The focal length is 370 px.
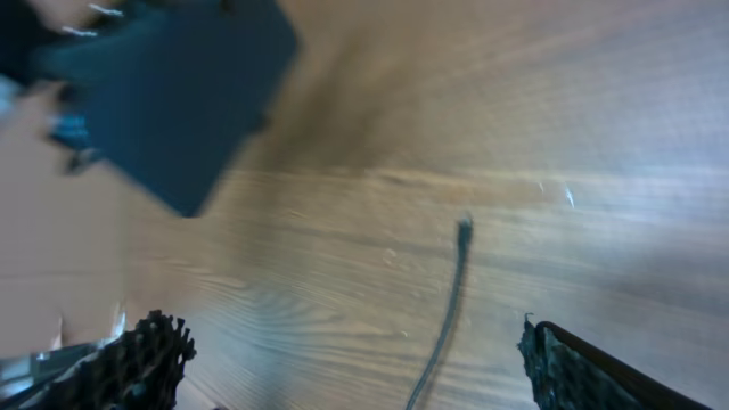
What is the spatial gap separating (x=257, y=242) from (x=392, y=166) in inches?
9.71

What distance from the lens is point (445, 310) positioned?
338 mm

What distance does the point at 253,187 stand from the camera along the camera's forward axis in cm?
53.8

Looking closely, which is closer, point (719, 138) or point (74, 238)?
point (719, 138)

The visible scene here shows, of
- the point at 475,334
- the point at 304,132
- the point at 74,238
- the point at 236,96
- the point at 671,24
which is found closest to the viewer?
the point at 236,96

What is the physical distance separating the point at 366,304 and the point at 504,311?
147mm

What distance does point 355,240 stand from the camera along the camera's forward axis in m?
0.411

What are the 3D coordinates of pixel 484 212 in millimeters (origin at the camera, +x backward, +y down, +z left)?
(-320, 8, -107)

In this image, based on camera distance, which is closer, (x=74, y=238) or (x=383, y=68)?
(x=383, y=68)

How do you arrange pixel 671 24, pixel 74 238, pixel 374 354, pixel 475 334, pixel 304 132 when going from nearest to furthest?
pixel 671 24 → pixel 475 334 → pixel 374 354 → pixel 304 132 → pixel 74 238

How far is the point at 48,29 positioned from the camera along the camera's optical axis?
259mm

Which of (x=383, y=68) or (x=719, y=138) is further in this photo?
(x=383, y=68)

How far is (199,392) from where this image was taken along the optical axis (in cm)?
60.9

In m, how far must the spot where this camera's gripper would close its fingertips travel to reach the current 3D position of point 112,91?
0.156

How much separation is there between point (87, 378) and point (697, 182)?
31.7 centimetres

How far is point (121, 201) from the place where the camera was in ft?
2.693

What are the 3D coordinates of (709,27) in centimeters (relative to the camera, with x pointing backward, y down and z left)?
(-23.6, -11.2, -22.3)

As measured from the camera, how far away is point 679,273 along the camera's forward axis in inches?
9.36

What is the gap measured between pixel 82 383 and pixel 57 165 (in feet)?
2.868

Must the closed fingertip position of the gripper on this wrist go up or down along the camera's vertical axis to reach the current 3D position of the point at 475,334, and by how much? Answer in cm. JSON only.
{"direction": "down", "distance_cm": 7.9}

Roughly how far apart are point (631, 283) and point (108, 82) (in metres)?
0.331

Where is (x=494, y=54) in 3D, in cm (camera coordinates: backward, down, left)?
(-32.2, -13.1, -11.7)

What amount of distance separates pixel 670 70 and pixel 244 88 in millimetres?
280

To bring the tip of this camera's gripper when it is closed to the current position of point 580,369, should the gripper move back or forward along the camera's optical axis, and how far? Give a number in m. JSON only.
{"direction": "back", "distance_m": 0.022}

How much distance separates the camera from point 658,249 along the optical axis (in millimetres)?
245

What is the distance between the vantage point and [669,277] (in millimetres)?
241

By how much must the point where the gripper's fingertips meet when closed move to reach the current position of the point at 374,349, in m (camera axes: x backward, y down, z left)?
(-0.293, 0.119, -0.014)
